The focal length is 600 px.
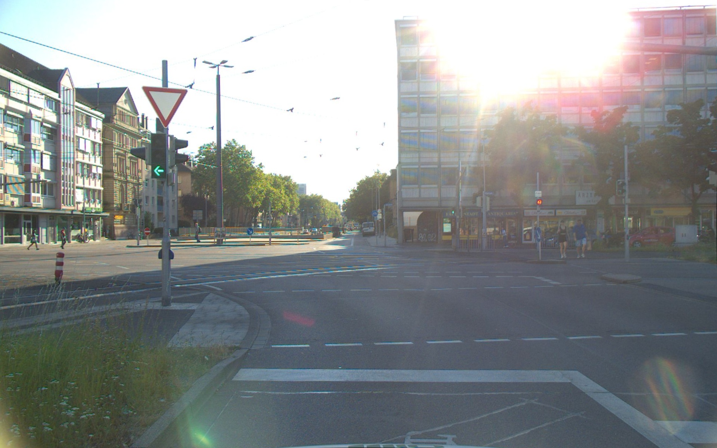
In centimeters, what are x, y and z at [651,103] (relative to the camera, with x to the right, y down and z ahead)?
(2551, -992, 5363)

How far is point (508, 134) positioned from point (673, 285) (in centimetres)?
3603

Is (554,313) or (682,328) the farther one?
(554,313)

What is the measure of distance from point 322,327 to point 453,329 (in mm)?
1992

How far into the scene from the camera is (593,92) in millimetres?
53928

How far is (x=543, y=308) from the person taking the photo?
11.4 metres

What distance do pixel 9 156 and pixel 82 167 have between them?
13.5m

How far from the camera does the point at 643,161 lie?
46.8 metres

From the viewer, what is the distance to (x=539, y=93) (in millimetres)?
54350

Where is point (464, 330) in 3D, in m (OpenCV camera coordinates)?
(1.49, 1.57, 9.01)

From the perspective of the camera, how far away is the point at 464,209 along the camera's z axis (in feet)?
177

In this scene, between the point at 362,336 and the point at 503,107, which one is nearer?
the point at 362,336

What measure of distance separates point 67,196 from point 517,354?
73101 mm

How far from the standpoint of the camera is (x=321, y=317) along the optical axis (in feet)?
33.5

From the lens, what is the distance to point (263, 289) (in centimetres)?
1477

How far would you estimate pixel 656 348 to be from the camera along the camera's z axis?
778cm

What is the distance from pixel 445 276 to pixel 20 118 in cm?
5836

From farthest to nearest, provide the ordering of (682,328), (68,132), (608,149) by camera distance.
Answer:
1. (68,132)
2. (608,149)
3. (682,328)

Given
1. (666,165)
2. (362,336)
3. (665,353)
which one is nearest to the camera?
(665,353)

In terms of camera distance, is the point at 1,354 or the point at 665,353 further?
the point at 665,353

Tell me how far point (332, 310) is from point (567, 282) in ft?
27.2

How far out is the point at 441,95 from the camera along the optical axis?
5498 centimetres

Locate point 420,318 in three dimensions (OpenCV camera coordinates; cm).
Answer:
(94, 157, 1008)
